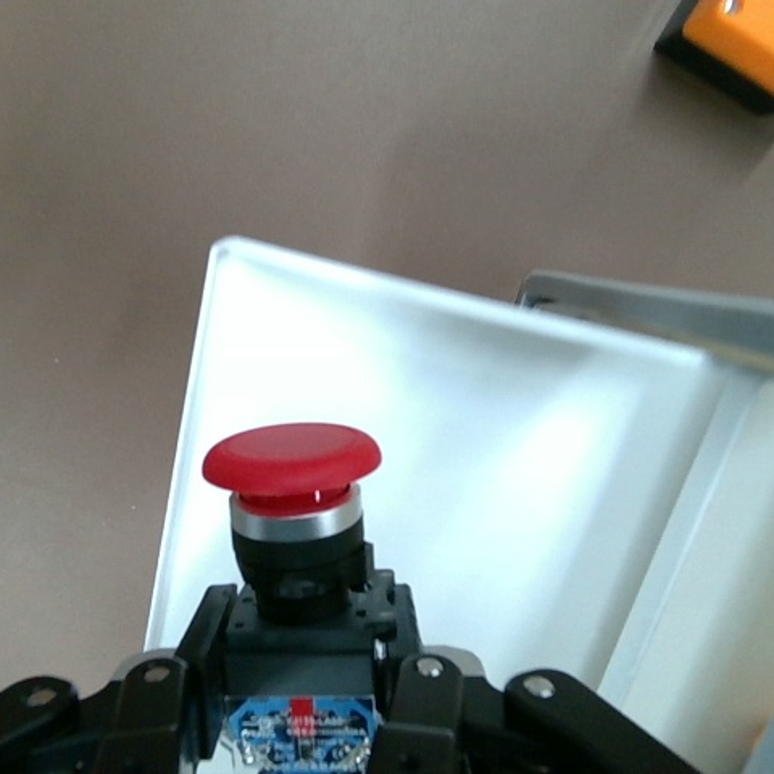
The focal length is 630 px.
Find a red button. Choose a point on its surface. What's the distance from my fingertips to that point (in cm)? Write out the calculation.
Where the fingertips would meet: at (307, 616), depth ≈ 16.4 cm
Red button: at (303, 463), depth ≈ 13.3 cm
Forward = object depth - fingertip depth = 13.3 - 16.4 = -3.1 cm
Right of the fingertips ≈ 0.1 cm
Down from the fingertips ≈ -4.4 cm
Distance = √(forward² + right² + down²) = √((-3.1)² + 0.1² + (-4.4)²) = 5.4 cm
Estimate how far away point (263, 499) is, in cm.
13.7
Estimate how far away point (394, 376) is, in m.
0.238
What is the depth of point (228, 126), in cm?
35.9
